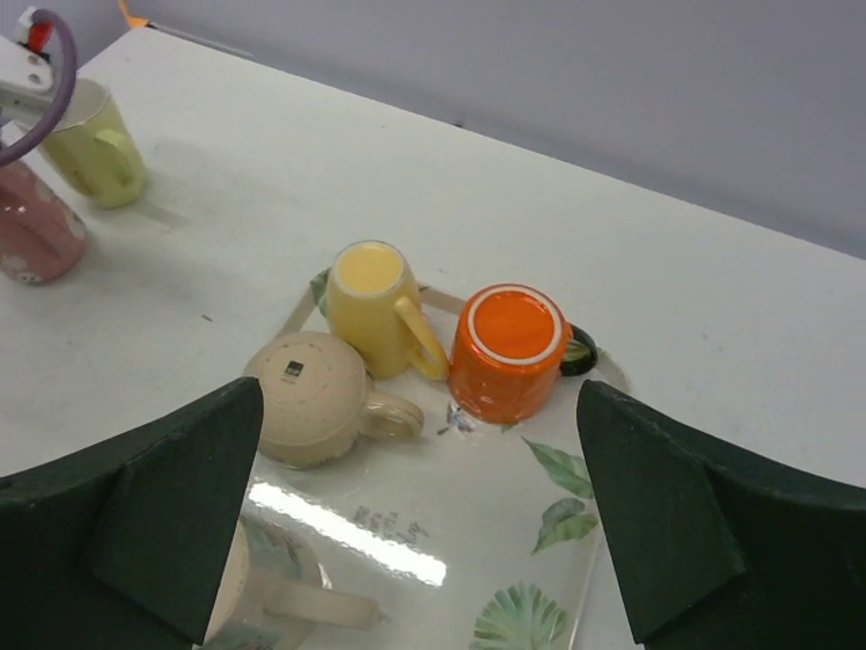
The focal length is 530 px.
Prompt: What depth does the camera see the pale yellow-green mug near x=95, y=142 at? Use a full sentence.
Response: The distance from the camera to the pale yellow-green mug near x=95, y=142 is 49.2 cm.

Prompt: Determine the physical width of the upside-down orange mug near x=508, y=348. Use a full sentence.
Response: In reality, the upside-down orange mug near x=508, y=348 is 8.2 cm wide.

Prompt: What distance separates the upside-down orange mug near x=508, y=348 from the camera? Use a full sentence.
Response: The upside-down orange mug near x=508, y=348 has a depth from the camera of 38.6 cm.

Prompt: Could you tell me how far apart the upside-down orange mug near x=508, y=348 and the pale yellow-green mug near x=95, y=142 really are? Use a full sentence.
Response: The straight-line distance between the upside-down orange mug near x=508, y=348 and the pale yellow-green mug near x=95, y=142 is 42.7 cm.

